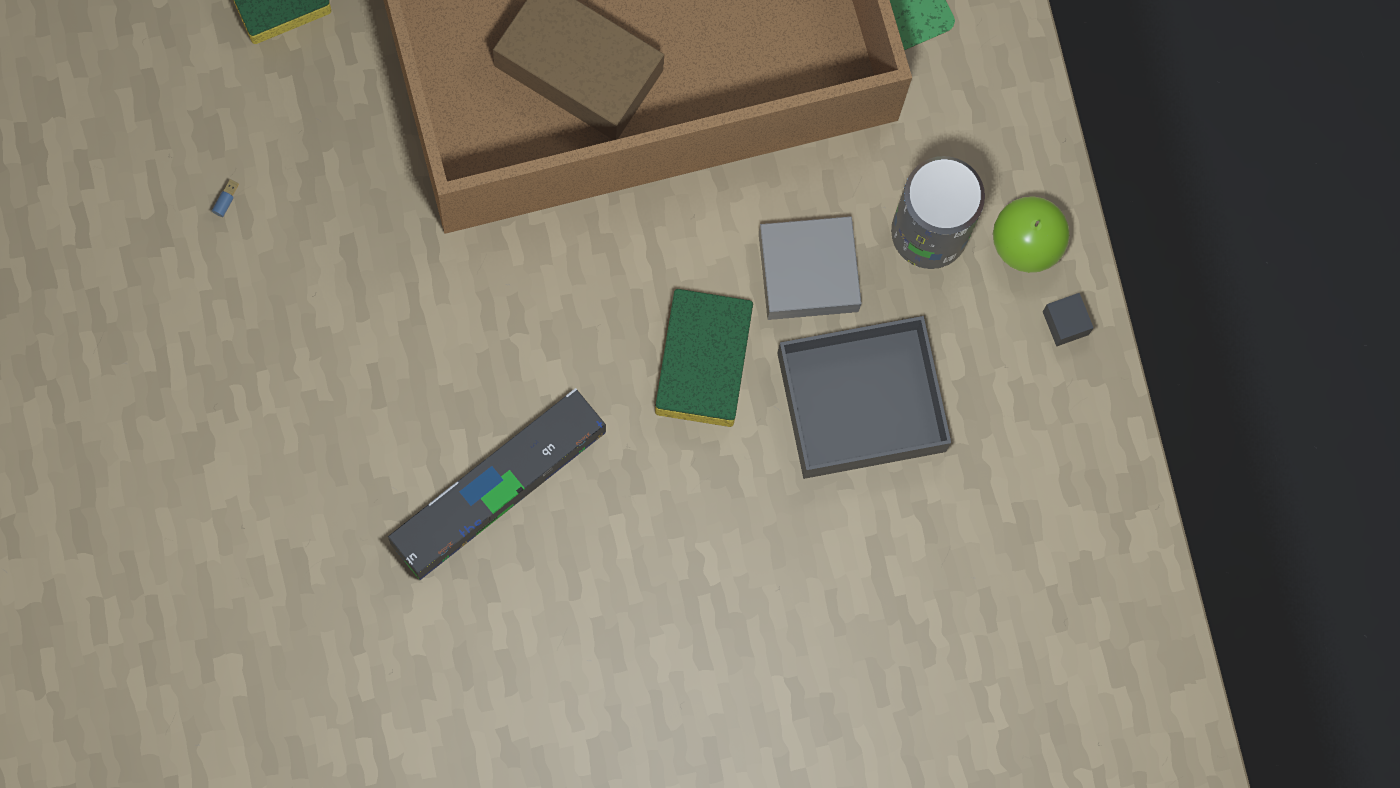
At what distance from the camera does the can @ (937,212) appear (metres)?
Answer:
2.63 m
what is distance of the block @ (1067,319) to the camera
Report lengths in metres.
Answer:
2.71 m
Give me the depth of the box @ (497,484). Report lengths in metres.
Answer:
2.66 m
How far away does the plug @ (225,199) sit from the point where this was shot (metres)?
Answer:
2.73 m
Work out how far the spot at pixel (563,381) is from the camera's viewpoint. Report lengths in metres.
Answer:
2.71 m
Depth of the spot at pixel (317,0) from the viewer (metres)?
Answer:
2.75 m
